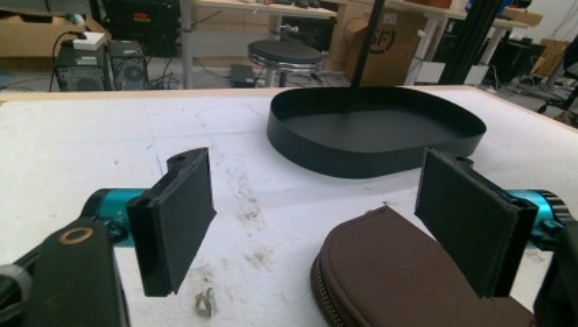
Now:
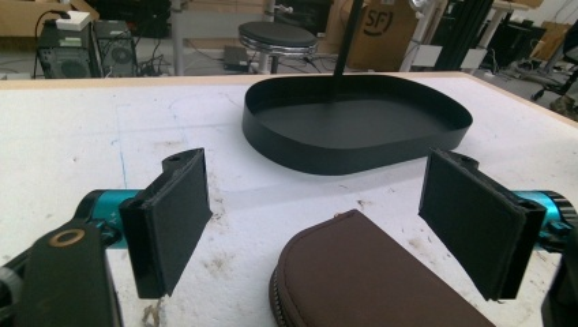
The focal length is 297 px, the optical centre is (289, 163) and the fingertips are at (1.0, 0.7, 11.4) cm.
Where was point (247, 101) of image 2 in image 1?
[273, 109]
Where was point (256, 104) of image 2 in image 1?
[282, 112]
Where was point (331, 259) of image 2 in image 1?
[371, 249]
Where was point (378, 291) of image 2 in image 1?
[417, 278]
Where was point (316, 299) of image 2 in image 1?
[362, 283]
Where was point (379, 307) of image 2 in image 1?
[420, 292]
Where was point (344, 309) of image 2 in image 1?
[388, 294]
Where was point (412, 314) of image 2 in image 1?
[451, 298]
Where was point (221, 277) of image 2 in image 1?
[263, 269]
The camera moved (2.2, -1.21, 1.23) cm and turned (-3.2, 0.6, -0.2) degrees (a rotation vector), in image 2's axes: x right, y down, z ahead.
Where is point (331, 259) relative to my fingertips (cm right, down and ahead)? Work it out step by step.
In image 1: (371, 249)
Lens distortion: small
Corrected for the turn = (371, 249) rotated by (3.2, -0.6, 0.2) degrees = (366, 231)
Shift in x = 366 - 331 = 35 px
Pixels from centre = 366 - 289 = 77 px
Depth = (focal length × move right - pixels from centre × move ahead) / shift = (297 × 2.2 - 77 × 1.23) / 35 = (653.4 - 94.71) / 35 = 558.69 / 35 = 16.0 cm
Right of the camera = (x - centre x) × depth / focal length = (331 - 289) × 16.0 / 297 = 2.3 cm
Down from the camera = (y - centre y) × depth / focal length = (259 - 163) × 16.0 / 297 = 5.2 cm
From the fingertips = (right, down, depth) - fingertips = (2.3, 5.2, 16.0) - (1.0, 0.7, 11.4) = (1.3, 4.5, 4.6) cm
Would the fingertips close on that exact spot? no
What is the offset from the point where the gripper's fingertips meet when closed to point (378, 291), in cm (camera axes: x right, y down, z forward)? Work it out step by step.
In image 1: (417, 278)
Lens distortion: small
Corrected for the turn = (417, 278) rotated by (3.2, -0.6, 0.2) degrees = (410, 259)
Shift in x = 410 - 378 = 32 px
Pixels from centre = 410 - 289 = 121 px
Depth = (focal length × move right - pixels from centre × move ahead) / shift = (297 × 2.2 - 121 × 1.23) / 32 = (653.4 - 148.83) / 32 = 504.57 / 32 = 15.8 cm
Right of the camera = (x - centre x) × depth / focal length = (378 - 289) × 15.8 / 297 = 4.7 cm
Down from the camera = (y - centre y) × depth / focal length = (291 - 163) × 15.8 / 297 = 6.8 cm
From the fingertips = (right, down, depth) - fingertips = (4.7, 6.8, 15.8) - (1.0, 0.7, 11.4) = (3.7, 6.1, 4.4) cm
Would the fingertips close on that exact spot? no
